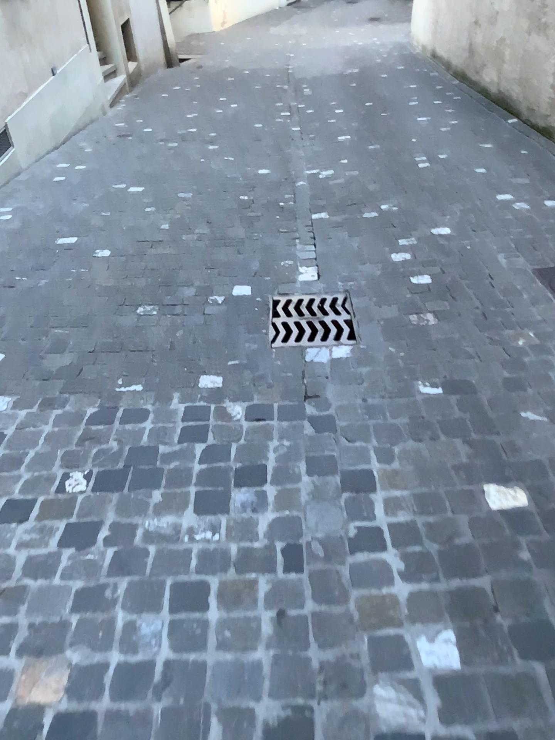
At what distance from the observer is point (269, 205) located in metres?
4.17

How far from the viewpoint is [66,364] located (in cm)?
246

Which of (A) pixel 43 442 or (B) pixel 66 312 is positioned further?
(B) pixel 66 312

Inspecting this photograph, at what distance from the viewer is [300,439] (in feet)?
6.53

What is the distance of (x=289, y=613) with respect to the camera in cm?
143

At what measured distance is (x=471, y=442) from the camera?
1.90 m

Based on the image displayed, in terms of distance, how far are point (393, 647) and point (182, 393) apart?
1205 millimetres

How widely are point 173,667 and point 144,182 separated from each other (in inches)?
162

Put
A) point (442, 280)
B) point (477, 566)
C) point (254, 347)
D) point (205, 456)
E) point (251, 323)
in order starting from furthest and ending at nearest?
point (442, 280) > point (251, 323) > point (254, 347) > point (205, 456) > point (477, 566)

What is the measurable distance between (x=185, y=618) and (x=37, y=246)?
286 cm

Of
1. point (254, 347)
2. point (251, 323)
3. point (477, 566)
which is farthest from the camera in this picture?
point (251, 323)

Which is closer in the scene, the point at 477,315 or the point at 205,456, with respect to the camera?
the point at 205,456

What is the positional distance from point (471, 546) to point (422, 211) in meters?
2.69

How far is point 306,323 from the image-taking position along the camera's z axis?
268cm

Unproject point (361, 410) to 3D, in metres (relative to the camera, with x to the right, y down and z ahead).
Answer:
(0.29, 0.17, 2.10)

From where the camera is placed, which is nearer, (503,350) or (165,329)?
(503,350)

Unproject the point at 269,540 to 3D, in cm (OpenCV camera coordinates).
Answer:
(-2, 47, 162)

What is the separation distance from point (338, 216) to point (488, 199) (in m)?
0.96

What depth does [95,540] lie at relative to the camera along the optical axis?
1.63 meters

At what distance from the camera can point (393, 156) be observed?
497 cm

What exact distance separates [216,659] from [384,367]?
1.29 metres

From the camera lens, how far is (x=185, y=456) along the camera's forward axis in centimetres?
194

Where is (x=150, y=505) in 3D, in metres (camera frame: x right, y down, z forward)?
(-0.36, 0.41, 1.75)
